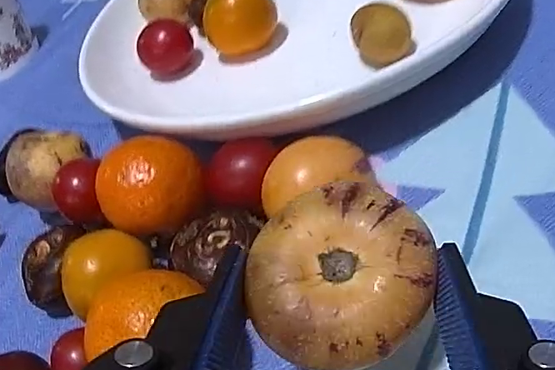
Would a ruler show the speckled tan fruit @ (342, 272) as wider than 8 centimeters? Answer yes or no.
no

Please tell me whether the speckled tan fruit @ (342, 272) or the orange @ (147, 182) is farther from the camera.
the orange

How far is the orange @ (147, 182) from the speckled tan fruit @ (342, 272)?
0.098 meters

